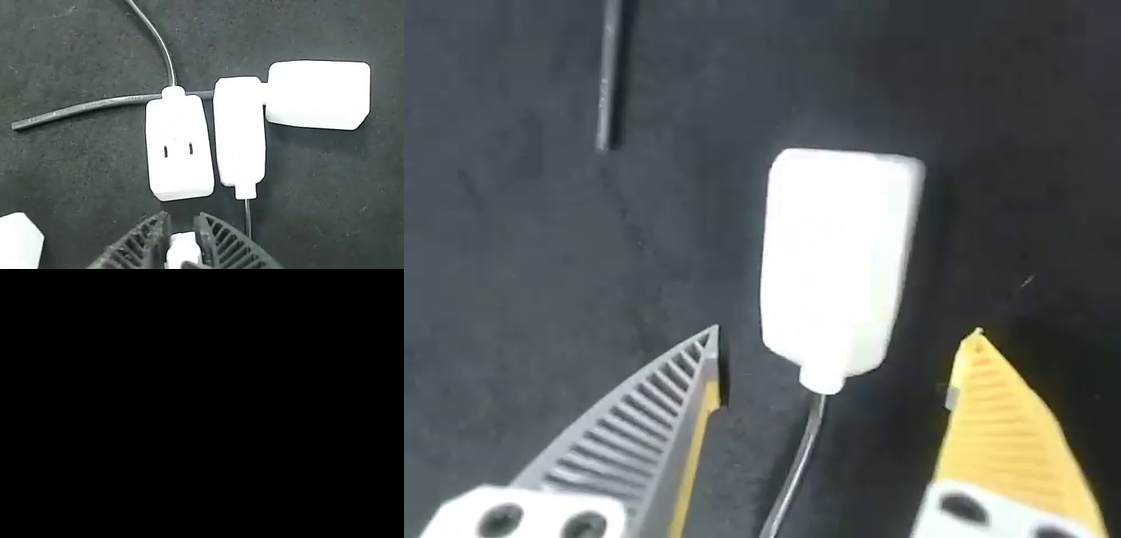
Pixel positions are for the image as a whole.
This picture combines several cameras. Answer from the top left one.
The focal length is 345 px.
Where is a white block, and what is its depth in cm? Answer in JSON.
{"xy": [239, 137], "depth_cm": 15.6}
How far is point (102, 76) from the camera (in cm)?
19.2
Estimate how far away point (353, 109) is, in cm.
16.4
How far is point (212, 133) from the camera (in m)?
0.184
